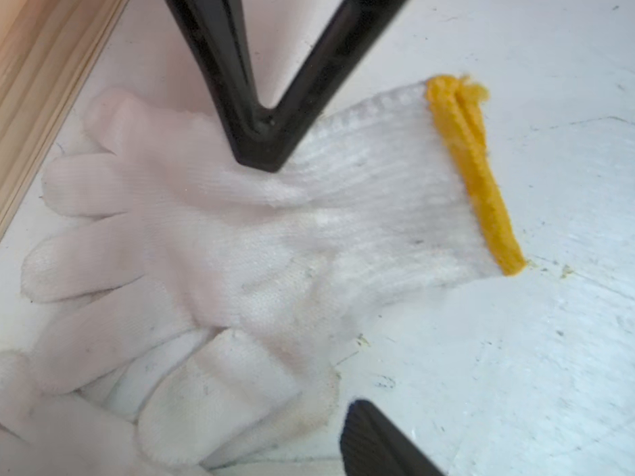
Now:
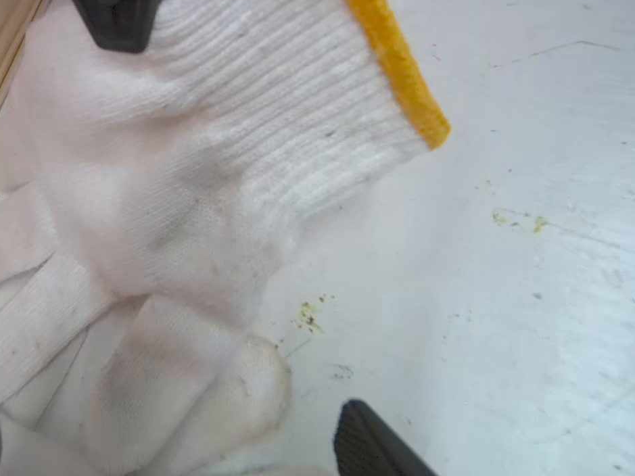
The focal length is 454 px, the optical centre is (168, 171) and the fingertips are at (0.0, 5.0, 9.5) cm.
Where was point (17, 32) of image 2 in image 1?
[91, 42]
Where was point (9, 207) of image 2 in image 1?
[94, 233]
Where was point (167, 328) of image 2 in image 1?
[239, 357]
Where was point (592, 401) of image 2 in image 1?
[600, 425]
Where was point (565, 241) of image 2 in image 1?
[586, 288]
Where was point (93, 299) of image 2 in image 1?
[174, 321]
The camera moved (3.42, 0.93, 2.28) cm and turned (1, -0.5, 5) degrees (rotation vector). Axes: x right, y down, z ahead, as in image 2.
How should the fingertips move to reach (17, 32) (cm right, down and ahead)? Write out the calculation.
Same point in image 1: (91, 42)
Lens distortion: small
Corrected for the turn = (91, 42) rotated by (-1, 0.5, -5) degrees = (85, 58)
Shift in x = 85 - 17 = 68 px
Pixels from centre = 85 - 168 = -83 px
Depth = (focal length · move right - pixels from centre · move ahead) / shift = (454 · 3.42 - (-83) · 2.28) / 68 = (1552.68 - (-189.24)) / 68 = 1741.92 / 68 = 25.6 cm
Right of the camera ≈ -8.6 cm
Down from the camera ≈ -7.4 cm
From the fingertips = (right, down, depth) - fingertips = (-8.6, -7.4, 25.6) - (0.0, 5.0, 9.5) = (-8.6, -12.4, 16.1) cm
Would the fingertips close on that exact spot? no
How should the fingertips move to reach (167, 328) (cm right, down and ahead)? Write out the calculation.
Same point in image 1: (239, 357)
Lens distortion: small
Corrected for the turn = (239, 357) rotated by (-1, 0.5, -5) degrees = (260, 359)
Shift in x = 260 - 167 = 93 px
Pixels from centre = 260 - 168 = 92 px
Depth = (focal length · move right - pixels from centre · move ahead) / shift = (454 · 3.42 - 92 · 2.28) / 93 = (1552.68 - 209.76) / 93 = 1342.92 / 93 = 14.4 cm
Right of the camera ≈ 0.0 cm
Down from the camera ≈ 4.7 cm
From the fingertips = (right, down, depth) - fingertips = (0.0, 4.7, 14.4) - (0.0, 5.0, 9.5) = (0.0, -0.3, 4.9) cm
Would the fingertips close on that exact spot? no
